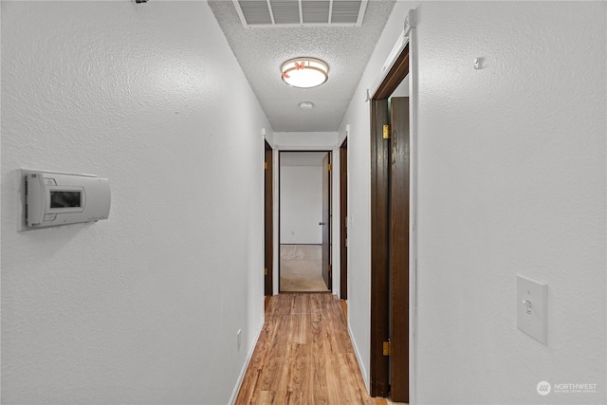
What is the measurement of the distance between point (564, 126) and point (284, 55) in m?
1.83

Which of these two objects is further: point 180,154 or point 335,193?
point 335,193

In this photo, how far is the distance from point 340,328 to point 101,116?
9.98 ft

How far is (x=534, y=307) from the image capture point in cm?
61

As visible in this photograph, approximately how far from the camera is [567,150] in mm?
538

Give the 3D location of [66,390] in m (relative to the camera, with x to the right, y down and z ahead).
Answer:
(-0.50, 0.39, 0.66)

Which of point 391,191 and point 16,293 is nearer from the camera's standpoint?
point 16,293

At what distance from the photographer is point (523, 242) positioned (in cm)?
64

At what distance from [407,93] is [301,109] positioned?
4.22 feet

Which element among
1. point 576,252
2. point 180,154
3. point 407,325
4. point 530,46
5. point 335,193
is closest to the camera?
point 576,252

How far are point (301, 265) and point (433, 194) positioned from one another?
545cm

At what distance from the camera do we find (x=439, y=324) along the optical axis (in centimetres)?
105

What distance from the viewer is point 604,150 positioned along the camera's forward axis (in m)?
0.47

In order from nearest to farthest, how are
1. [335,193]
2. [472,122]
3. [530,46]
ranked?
[530,46], [472,122], [335,193]

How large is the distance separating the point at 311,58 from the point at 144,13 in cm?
135

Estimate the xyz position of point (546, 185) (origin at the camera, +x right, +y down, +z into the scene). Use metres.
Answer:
(0.45, -0.03, 0.58)

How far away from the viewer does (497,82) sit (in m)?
0.73

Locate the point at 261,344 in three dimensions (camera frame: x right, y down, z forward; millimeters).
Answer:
(-388, 1306, 2871)

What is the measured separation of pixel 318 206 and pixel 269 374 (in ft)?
22.4

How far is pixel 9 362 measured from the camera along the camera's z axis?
21.0 inches

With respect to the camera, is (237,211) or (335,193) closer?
(237,211)

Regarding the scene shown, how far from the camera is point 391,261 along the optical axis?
2072 mm

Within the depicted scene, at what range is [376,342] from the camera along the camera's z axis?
6.97 feet
